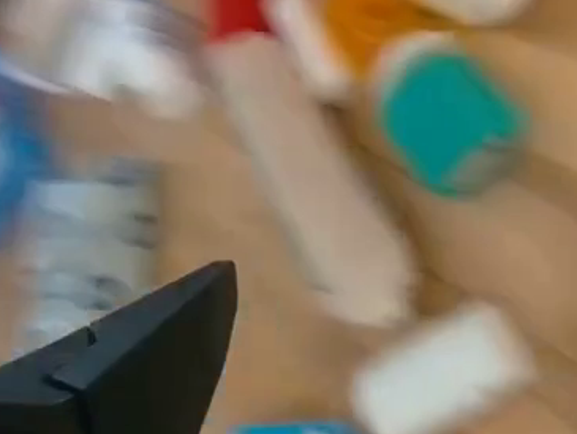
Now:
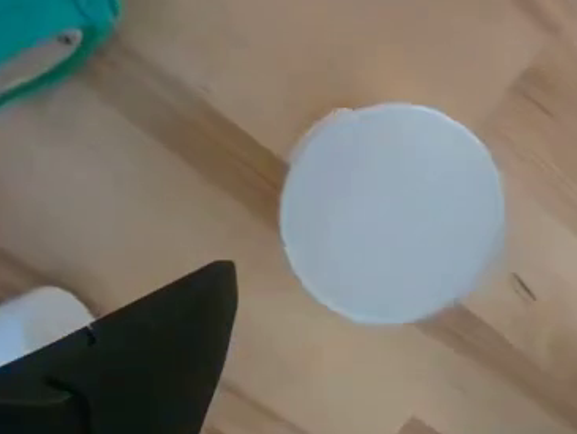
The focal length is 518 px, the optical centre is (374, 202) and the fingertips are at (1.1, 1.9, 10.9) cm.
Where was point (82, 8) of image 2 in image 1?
[496, 120]
